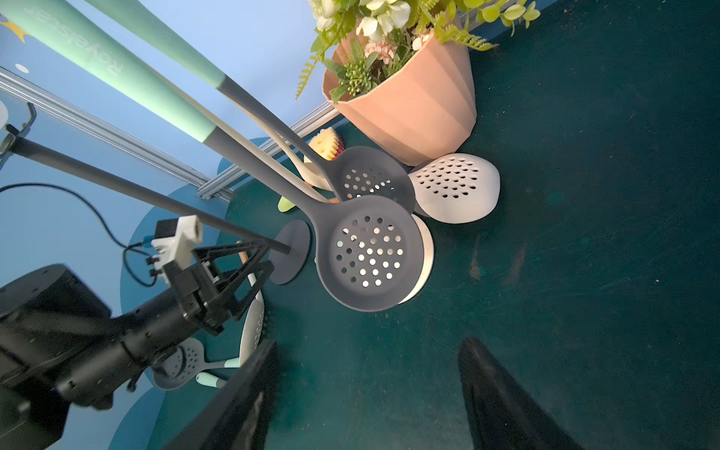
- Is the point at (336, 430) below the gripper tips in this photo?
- Yes
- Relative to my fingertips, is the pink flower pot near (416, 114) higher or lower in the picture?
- Higher
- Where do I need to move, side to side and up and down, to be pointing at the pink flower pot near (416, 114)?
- Right 63 mm, up 46 mm
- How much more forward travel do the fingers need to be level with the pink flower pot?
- 274 mm
